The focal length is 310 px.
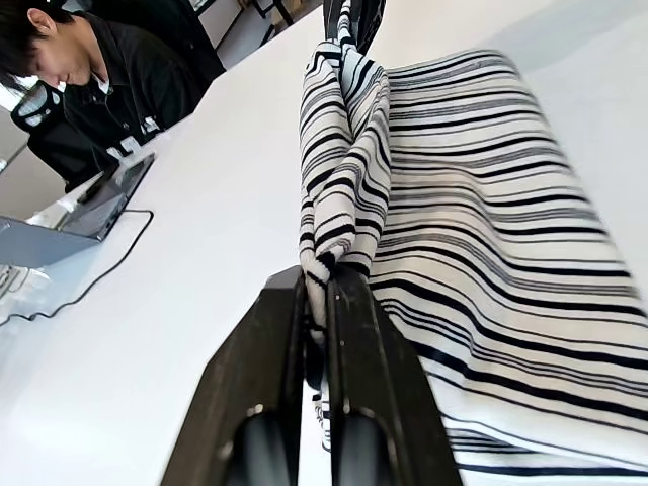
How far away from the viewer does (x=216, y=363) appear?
2.38 inches

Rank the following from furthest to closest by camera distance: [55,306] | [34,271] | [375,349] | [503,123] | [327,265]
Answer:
1. [34,271]
2. [55,306]
3. [503,123]
4. [327,265]
5. [375,349]

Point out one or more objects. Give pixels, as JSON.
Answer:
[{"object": "laptop", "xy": [77, 217]}]

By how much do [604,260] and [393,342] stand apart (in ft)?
0.471

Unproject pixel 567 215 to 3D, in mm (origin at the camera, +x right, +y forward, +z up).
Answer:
(126, 161, 24)

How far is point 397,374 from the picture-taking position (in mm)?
58

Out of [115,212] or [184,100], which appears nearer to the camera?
[115,212]

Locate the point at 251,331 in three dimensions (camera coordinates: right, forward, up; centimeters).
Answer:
(-1.6, 6.5, -1.5)

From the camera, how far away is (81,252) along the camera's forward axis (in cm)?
58.9

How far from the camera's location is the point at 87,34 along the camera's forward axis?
829mm

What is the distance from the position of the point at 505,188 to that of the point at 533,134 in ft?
0.156

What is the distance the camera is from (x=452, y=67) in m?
0.258

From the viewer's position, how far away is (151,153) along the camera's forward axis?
29.85 inches

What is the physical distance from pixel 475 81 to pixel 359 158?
18.6 cm

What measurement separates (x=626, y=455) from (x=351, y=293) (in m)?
0.121

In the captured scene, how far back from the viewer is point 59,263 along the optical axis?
629mm

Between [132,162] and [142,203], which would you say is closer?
[142,203]

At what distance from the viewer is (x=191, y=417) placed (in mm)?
54
